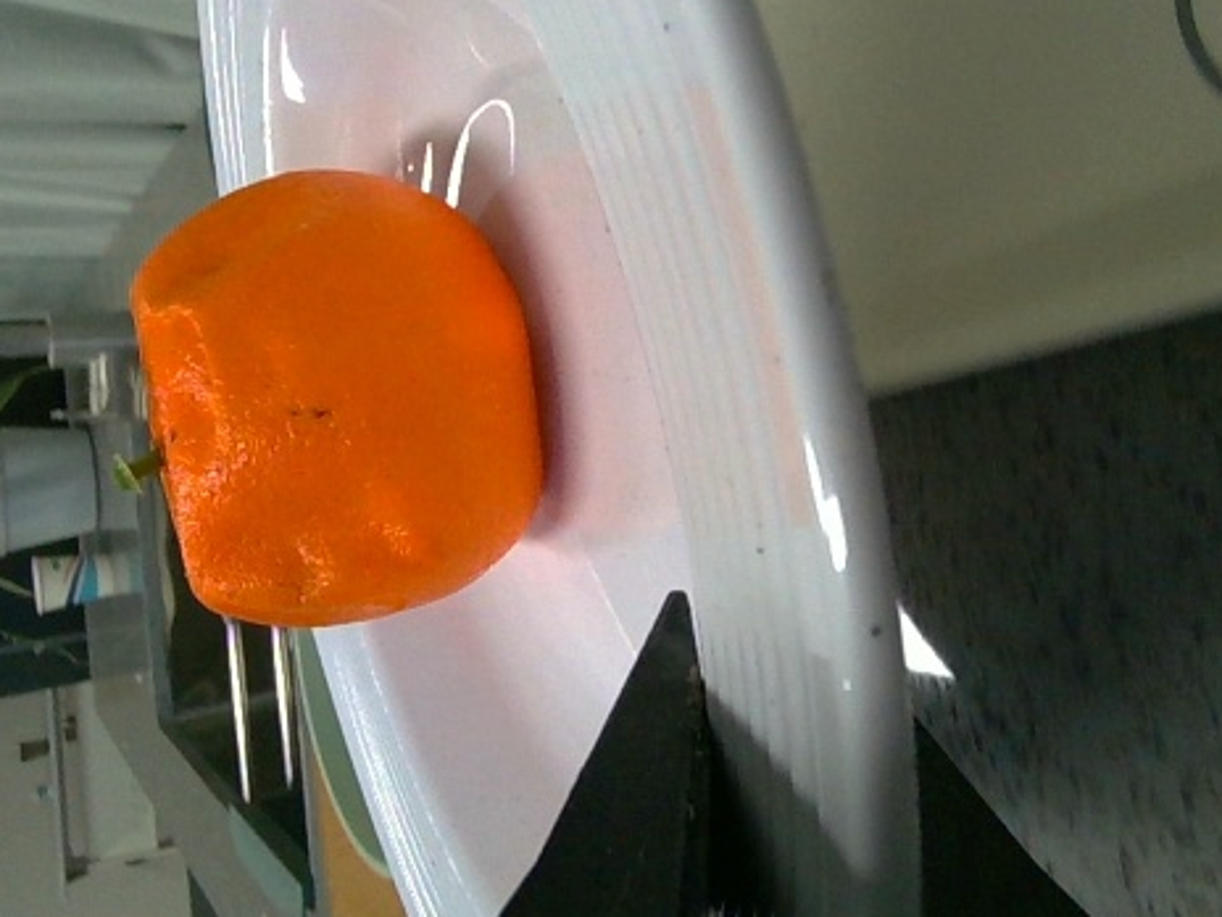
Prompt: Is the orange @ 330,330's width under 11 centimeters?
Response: yes

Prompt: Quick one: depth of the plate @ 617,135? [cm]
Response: 7.2 centimeters

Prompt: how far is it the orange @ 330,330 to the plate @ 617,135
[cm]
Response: 8.0 centimeters

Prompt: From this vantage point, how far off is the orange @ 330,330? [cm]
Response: 14.2 centimeters

